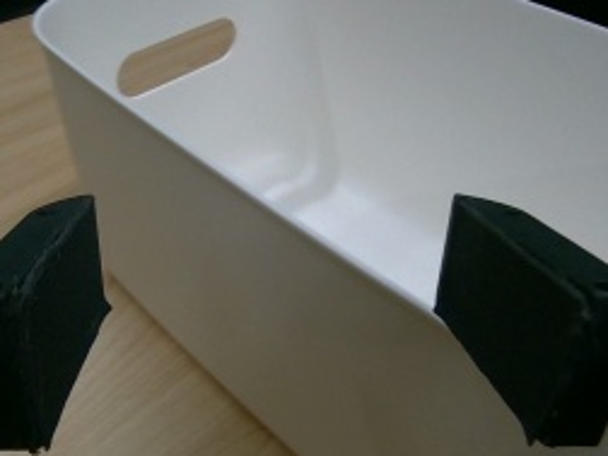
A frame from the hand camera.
Out of the spot at pixel (312, 338) and the spot at pixel (411, 3), closest to the camera is the spot at pixel (312, 338).
From the lens, the spot at pixel (382, 247) is about 12.9 inches away.
The picture puts the spot at pixel (143, 447) at a depth of 9.1 inches.
